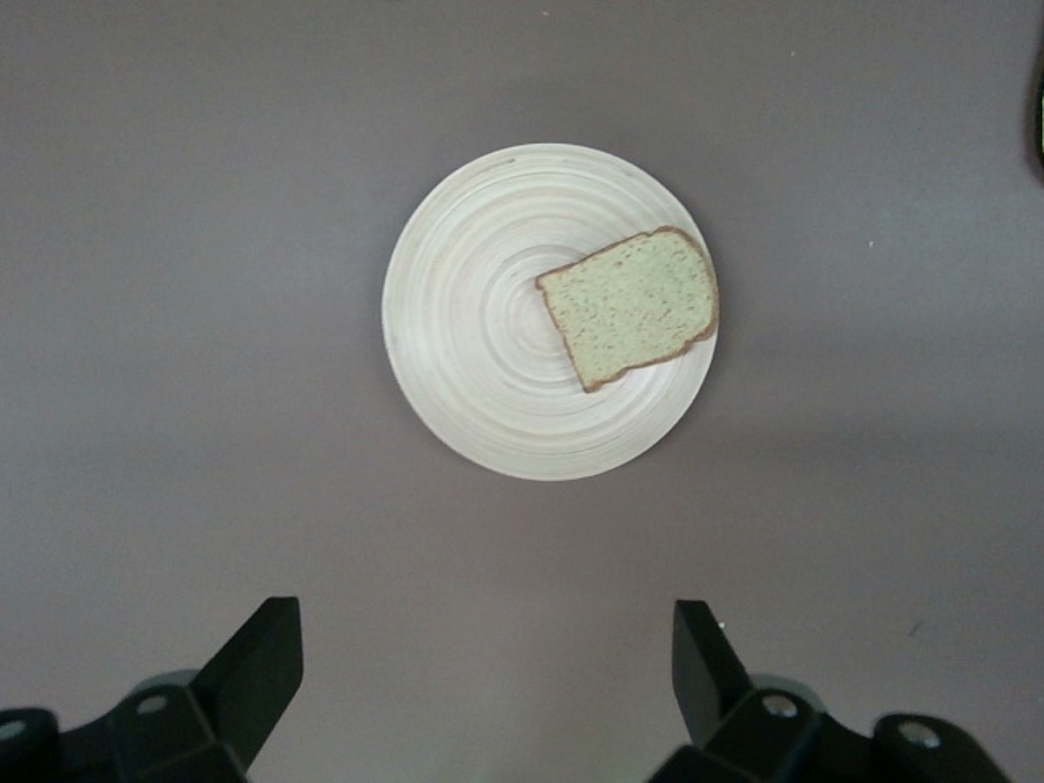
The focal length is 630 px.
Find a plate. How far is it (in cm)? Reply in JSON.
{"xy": [477, 349], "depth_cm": 60.5}
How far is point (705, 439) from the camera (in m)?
0.61
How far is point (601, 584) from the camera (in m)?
0.65
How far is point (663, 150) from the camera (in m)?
0.57
